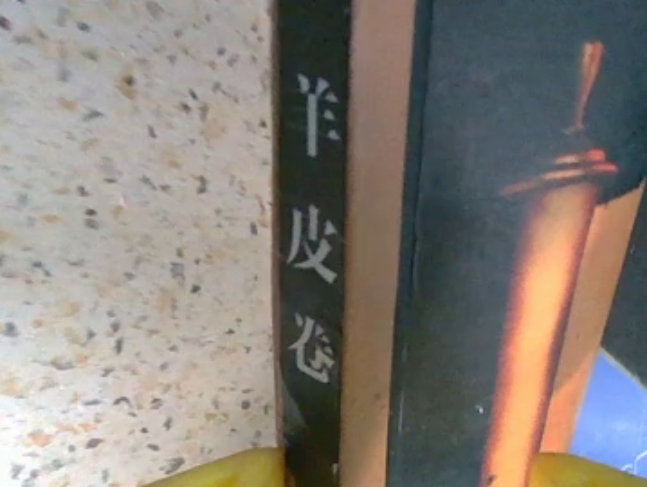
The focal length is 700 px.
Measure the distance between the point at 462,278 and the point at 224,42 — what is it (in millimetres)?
83

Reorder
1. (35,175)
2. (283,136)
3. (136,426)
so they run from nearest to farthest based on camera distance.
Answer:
1. (283,136)
2. (35,175)
3. (136,426)

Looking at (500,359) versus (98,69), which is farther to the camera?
(98,69)

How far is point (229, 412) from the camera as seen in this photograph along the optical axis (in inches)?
6.32

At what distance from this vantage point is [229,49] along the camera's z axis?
5.74 inches

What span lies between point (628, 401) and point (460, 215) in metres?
0.315

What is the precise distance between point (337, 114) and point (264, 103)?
0.088 m

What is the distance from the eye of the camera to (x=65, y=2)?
121 millimetres

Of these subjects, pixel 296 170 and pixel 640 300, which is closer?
pixel 296 170

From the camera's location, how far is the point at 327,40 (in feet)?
0.219

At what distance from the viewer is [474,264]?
8.6 centimetres

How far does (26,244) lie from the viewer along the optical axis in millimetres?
122

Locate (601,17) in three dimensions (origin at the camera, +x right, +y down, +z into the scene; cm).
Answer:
(3.4, -2.8, 8.2)

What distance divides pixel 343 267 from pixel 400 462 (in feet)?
0.106

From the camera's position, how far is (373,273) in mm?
78

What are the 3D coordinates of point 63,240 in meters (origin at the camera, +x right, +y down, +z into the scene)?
(-0.045, -0.001, 0.127)

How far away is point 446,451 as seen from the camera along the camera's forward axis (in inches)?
3.85

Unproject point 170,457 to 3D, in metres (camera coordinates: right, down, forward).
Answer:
(-0.031, 0.044, 0.150)

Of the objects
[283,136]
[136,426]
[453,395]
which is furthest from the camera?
[136,426]

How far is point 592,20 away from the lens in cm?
8.1

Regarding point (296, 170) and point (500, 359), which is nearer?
point (296, 170)

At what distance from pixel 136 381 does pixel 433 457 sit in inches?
2.69

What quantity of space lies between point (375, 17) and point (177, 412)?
107mm
